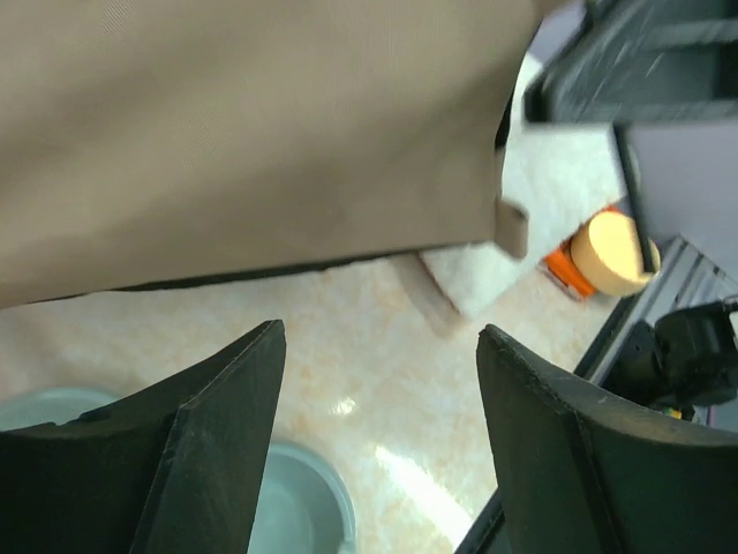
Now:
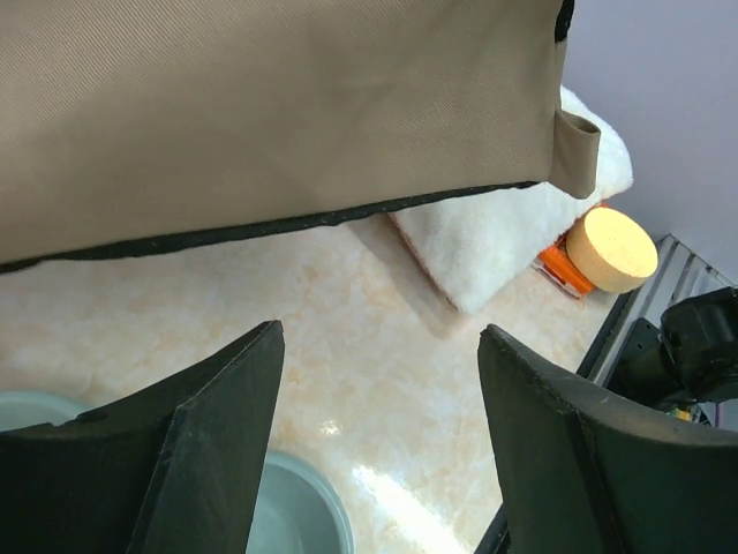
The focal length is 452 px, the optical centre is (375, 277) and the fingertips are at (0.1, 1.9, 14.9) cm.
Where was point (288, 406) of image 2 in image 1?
[301, 401]
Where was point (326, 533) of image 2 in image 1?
[332, 515]
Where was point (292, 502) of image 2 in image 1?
[302, 486]
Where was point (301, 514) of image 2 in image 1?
[310, 495]
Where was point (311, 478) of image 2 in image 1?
[320, 467]
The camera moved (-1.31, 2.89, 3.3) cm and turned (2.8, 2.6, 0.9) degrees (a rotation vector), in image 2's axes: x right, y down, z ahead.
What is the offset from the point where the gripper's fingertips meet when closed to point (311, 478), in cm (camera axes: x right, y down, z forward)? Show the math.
Same point in image 1: (320, 467)
Lens distortion: small
With the camera's turn undone = (320, 467) rotated by (-2.8, -2.6, -0.9) degrees = (301, 496)
Disparity in y = 496 - 478 = 18 px
Pixels from centre = 496 - 277 = 219 px
Depth = (focal length · move down - pixels from centre · move ahead) / disparity = (452 · 2.89 - 219 · 3.3) / 18 = (1306.28 - 722.7) / 18 = 583.58 / 18 = 32.4 cm
Right of the camera = (x - centre x) · depth / focal length = (311 - 375) · 32.4 / 452 = -4.6 cm
Down from the camera = (y - centre y) · depth / focal length = (478 - 277) · 32.4 / 452 = 14.4 cm
Offset = (right, down, depth) - fingertips = (-4.6, 14.4, 32.4) - (0.1, 1.9, 14.9) = (-4.7, 12.5, 17.5) cm
If I closed now, would that point be between the fingertips? no
